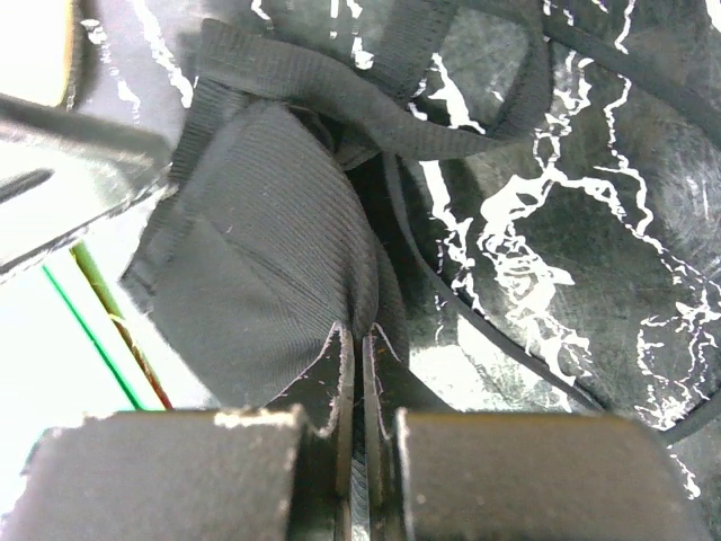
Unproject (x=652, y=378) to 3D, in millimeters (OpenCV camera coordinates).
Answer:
(103, 37, 156)

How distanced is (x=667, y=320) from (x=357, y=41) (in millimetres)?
146

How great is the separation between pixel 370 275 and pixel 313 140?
1.91 inches

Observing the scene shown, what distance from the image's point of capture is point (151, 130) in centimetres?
22.3

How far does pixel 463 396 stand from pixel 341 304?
9.4 centimetres

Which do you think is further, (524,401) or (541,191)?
(524,401)

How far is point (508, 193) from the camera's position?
156mm

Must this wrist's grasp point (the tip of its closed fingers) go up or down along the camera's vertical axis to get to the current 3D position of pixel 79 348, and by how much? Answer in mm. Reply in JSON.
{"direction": "down", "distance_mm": 34}

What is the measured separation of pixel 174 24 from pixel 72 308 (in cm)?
21.2

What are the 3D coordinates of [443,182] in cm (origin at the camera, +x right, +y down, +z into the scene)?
(2.9, -3.5, 16.5)

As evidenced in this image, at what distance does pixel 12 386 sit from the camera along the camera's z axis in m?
0.341

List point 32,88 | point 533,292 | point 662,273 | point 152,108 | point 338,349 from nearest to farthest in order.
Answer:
point 338,349, point 662,273, point 533,292, point 152,108, point 32,88

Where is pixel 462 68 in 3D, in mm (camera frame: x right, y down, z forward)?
(33, -70, 148)

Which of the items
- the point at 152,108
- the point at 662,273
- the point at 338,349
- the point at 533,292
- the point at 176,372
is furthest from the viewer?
the point at 176,372

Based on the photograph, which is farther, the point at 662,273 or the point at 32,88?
the point at 32,88

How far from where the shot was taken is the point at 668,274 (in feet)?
0.468

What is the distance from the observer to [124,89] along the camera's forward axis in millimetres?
221

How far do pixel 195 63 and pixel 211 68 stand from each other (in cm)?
2.1

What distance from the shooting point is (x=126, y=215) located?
0.844ft

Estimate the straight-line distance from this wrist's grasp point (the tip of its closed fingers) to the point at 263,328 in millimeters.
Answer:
37

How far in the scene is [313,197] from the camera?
0.460 feet

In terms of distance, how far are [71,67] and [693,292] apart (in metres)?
0.298

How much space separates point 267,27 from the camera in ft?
0.572

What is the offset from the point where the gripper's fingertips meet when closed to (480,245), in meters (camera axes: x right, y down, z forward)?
(0.046, -0.031, 0.018)

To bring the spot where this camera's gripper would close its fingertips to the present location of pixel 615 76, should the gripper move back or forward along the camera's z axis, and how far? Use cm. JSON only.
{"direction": "back", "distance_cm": 1.9}

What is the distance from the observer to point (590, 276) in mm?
154
